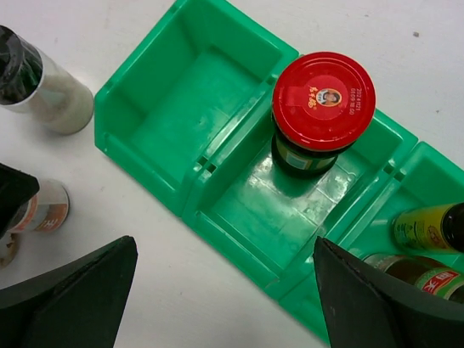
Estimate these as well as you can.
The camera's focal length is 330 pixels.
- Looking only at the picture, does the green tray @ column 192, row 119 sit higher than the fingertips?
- Yes
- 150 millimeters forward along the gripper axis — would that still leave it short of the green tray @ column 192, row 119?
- Yes
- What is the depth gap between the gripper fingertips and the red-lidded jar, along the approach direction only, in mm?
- 107 millimeters
